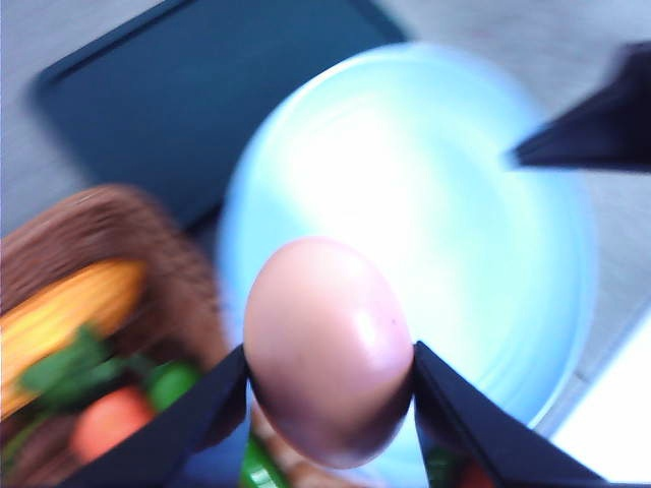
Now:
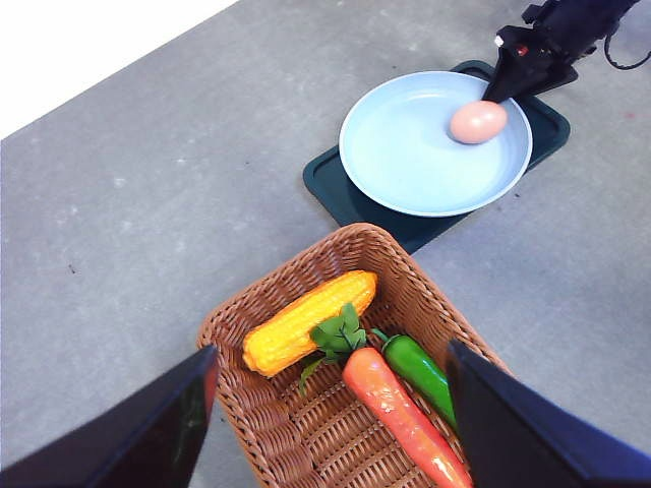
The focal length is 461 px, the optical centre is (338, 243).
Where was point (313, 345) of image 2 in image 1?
[24, 397]
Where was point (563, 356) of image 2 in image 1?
hidden
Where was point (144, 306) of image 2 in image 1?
out of view
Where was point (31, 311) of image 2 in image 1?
out of view
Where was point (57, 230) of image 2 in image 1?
out of view
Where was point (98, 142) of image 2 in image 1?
out of view
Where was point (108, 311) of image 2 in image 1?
out of view
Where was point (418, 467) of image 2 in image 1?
out of view
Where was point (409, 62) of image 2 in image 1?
out of view
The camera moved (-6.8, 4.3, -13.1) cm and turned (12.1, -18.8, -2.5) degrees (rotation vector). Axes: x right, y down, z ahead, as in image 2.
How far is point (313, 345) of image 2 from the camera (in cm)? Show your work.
In image 1: (24, 397)
Lens distortion: small
Without the rotation = (24, 397) rotated by (-12.1, 18.8, 2.5) degrees = (186, 471)
Disparity in x = 186 - 313 = -127 px
Pixels from centre = 186 - 338 = -152 px
Depth = (focal length · move right - pixels from centre · move ahead) / disparity = (461 · (-6.8) - (-152) · (-13.1)) / (-127) = (-3134.8 - 1991.2) / (-127) = -5126 / (-127) = 40.4 cm
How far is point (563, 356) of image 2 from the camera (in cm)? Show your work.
In image 1: hidden, so can't triangulate
Depth by eye ≈ 40.5 cm
